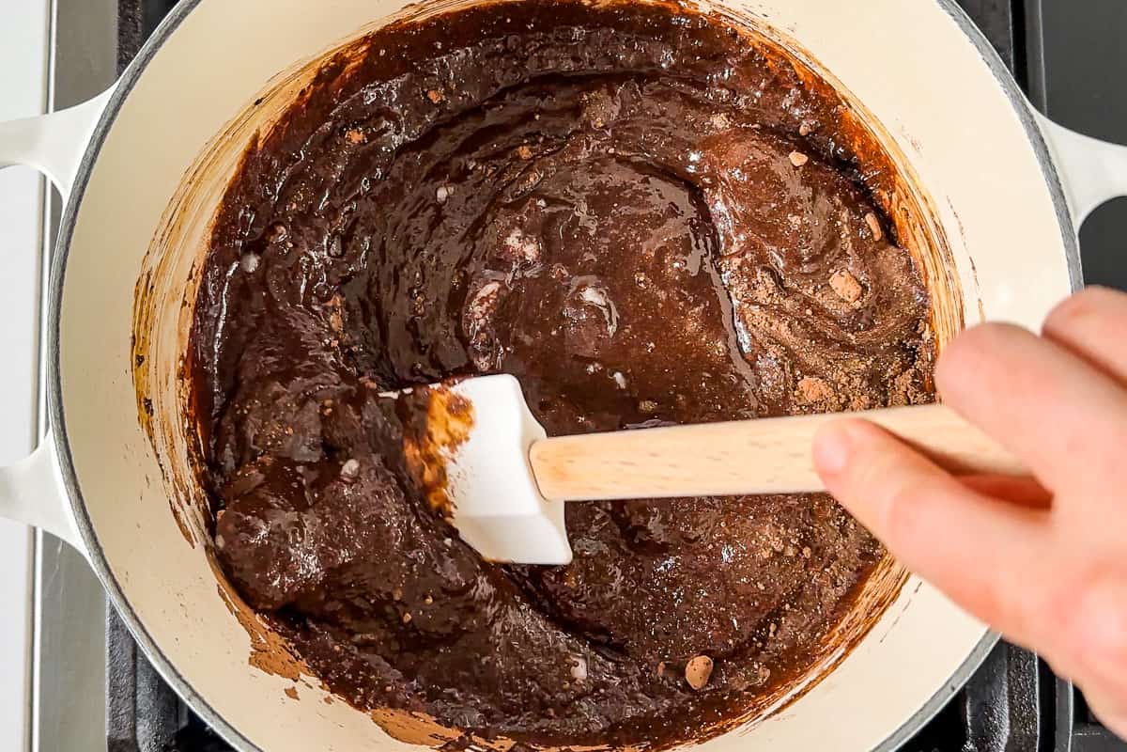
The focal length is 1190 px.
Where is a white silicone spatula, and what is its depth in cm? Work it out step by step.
Location: (647, 465)
Endpoints: (449, 479), (1012, 457)
Span in the image = √((1012 - 449)² + (479 - 457)²) = 563 px
Physical span ≈ 14.5 cm
Distance from the camera = focal length × physical span / span in the image = 1190 × 14.5 / 563 = 30.6 cm
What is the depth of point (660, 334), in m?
0.38
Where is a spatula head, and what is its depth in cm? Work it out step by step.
Location: (501, 479)
Endpoints: (479, 378), (522, 563)
Span in the image = √((522 - 479)² + (563 - 378)²) = 190 px
Physical span ≈ 5.4 cm
Distance from the camera = focal length × physical span / span in the image = 1190 × 5.4 / 190 = 33.8 cm
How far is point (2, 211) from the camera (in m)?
0.34
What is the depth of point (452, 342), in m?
0.38
